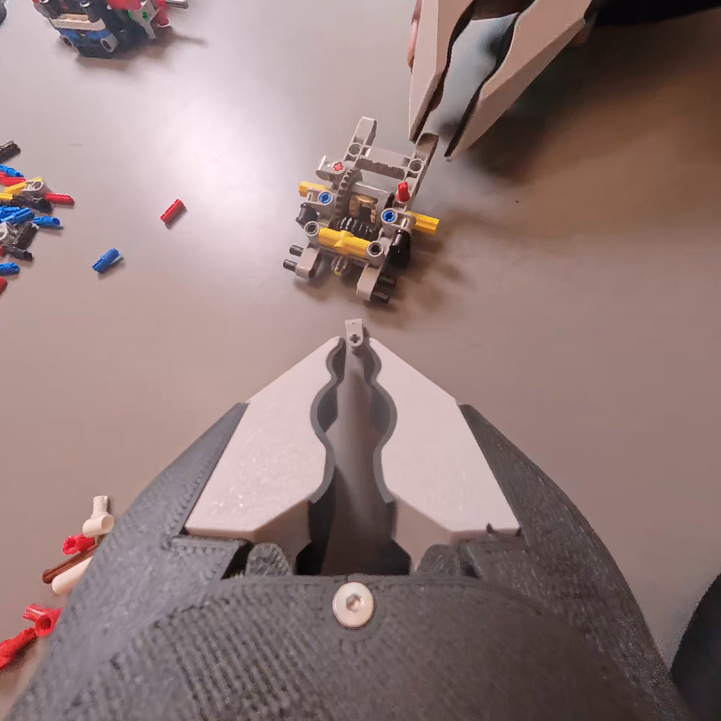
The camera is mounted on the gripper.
**Question:** From where this photo was taken, how far away is the partly built car at (100, 9) (mm)?
**Answer:** 229

**Question:** Is distance camera to the spot at pixel (616, 436) smaller than 200 millimetres? True or false?
**Answer:** True.

**Question:** The spot at pixel (552, 49) is how far from the camera (mm)?
**Answer:** 144

**Question:** Give me the depth of the blue pin at (106, 261). (in mm)
**Answer:** 185

